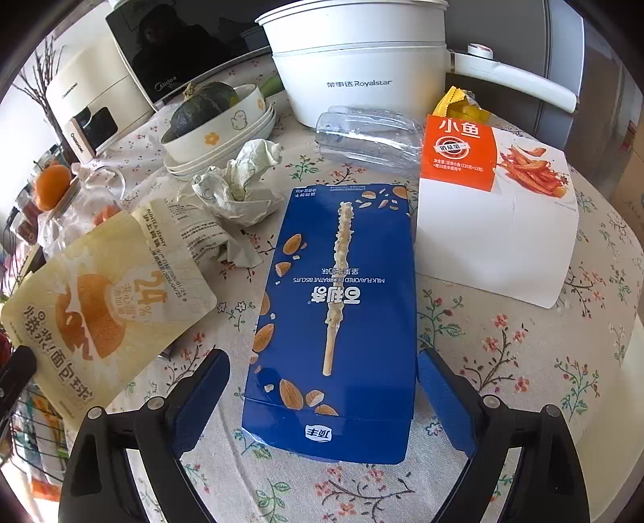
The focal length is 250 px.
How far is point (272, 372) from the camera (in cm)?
12.1
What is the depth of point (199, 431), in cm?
7.1
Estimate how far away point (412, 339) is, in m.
0.117
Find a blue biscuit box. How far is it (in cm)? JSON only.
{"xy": [332, 378], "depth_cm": 11.4}
